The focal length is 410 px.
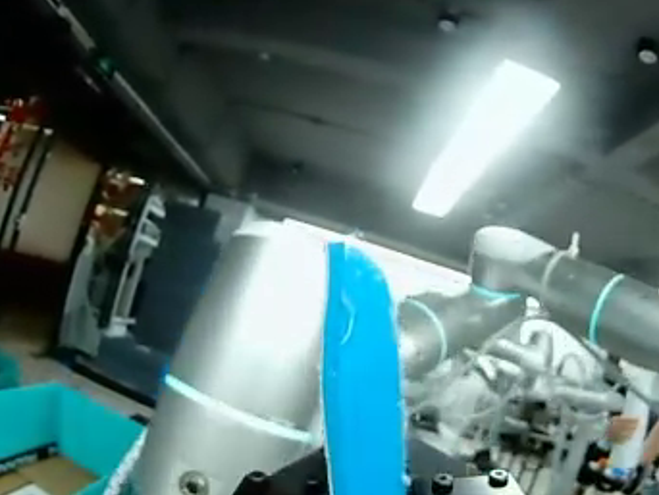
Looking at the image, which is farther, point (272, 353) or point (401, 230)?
point (401, 230)

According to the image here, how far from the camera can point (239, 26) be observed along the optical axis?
8.660 feet

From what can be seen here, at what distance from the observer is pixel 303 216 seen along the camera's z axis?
15.341ft

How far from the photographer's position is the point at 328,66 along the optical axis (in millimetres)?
2809

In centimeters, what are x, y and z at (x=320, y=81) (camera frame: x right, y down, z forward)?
(-9.3, -129.7, 300.7)

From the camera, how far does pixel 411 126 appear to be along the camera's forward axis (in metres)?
3.159

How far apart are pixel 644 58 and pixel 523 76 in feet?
2.966

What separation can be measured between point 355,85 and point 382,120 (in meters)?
0.428

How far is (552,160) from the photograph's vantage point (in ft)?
9.179

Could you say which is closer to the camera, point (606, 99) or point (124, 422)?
point (124, 422)

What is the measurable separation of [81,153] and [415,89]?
322.1 centimetres

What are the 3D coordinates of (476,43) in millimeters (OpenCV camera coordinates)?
(835, -1255, 2117)

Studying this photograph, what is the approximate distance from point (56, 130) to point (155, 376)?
9.911 ft

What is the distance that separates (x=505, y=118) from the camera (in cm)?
181.3

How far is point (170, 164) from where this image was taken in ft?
15.184

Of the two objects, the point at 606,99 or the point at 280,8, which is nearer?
the point at 606,99

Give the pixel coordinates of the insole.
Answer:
(363,459)

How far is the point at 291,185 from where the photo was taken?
4754 millimetres
